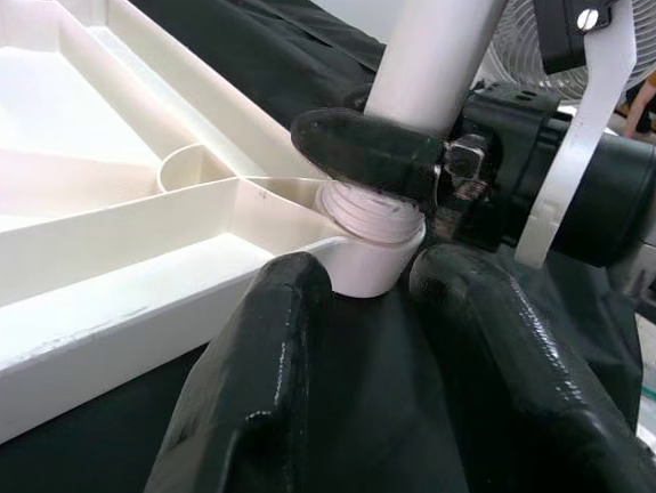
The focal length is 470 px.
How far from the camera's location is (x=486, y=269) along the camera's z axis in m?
0.083

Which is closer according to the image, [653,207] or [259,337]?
[259,337]

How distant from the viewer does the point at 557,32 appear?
0.113m

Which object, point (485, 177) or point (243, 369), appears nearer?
point (243, 369)

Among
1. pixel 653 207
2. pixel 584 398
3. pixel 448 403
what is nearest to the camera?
pixel 584 398

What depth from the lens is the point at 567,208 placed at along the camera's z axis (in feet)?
0.394

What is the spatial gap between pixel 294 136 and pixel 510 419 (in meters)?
0.117

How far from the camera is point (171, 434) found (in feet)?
0.202

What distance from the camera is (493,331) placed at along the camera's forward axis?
2.52 inches

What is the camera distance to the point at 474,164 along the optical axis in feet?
0.393

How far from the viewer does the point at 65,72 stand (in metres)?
0.239

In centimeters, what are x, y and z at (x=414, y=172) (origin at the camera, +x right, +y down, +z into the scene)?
(2.3, -2.0, 12.4)

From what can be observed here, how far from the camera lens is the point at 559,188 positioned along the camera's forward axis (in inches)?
4.60

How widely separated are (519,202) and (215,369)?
9.7cm

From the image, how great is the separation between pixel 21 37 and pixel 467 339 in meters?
0.278

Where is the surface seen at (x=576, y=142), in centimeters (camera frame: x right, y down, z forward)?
(6.3, -2.6, 11.5)

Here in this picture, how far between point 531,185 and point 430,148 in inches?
1.13
